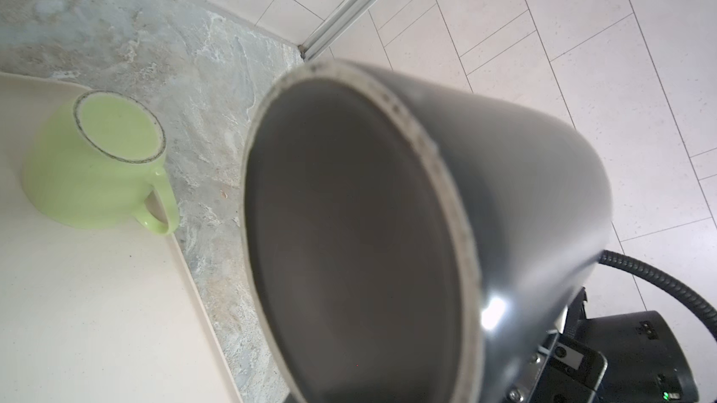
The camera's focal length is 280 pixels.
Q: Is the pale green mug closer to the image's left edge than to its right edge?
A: yes
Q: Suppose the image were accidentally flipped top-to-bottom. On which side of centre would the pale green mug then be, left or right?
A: left
